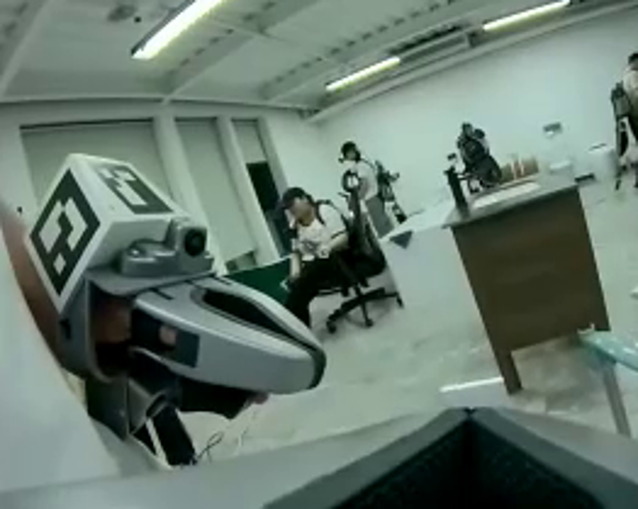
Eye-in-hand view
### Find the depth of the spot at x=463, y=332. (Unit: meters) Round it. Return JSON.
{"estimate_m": 1.96}

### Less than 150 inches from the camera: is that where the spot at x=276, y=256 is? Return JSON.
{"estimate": false}

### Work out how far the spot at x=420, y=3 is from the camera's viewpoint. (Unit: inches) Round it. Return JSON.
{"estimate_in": 142}

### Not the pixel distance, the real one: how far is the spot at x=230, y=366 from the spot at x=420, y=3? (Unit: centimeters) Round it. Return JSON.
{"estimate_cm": 459}

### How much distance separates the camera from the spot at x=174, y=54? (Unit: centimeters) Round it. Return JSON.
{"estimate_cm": 362}

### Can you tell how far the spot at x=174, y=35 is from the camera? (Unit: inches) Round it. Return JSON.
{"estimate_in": 103}

